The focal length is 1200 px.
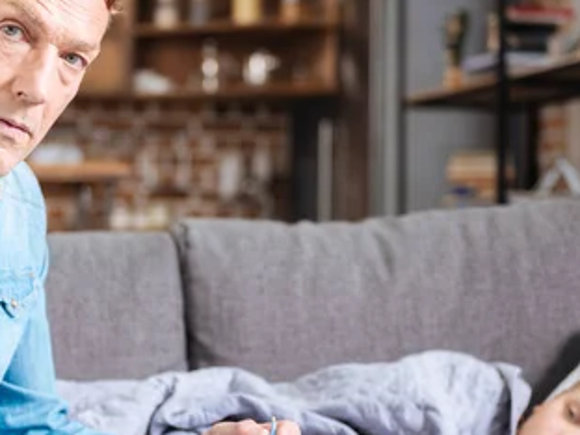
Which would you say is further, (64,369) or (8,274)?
(64,369)

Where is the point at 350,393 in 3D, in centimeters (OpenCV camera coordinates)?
(9, 26, 178)

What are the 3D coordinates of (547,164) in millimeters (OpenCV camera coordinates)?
(1052, -216, 4984)

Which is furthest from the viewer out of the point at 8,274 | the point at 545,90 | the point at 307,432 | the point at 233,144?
the point at 233,144

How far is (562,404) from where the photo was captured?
1906mm

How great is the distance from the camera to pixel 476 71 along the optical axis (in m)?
3.99

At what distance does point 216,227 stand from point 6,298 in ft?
2.62

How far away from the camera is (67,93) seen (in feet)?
3.90

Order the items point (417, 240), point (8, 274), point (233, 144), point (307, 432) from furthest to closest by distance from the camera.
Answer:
point (233, 144) > point (417, 240) > point (307, 432) > point (8, 274)

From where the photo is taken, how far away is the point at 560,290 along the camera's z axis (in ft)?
6.82

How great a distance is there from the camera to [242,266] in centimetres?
198

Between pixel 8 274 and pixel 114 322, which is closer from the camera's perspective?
pixel 8 274

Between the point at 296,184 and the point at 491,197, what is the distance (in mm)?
2376

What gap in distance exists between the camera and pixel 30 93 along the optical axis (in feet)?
3.70

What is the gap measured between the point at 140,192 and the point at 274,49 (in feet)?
3.48

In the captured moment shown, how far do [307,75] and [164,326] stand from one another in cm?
448

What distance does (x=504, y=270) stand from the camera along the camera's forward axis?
2062 millimetres

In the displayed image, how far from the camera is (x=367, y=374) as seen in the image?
1821 mm

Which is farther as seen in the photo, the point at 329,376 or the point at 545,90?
the point at 545,90

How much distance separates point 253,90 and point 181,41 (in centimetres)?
57

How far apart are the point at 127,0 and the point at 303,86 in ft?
3.51

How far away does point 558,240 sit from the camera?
6.90ft

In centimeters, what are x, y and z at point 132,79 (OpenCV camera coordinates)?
(-82, -72, 628)
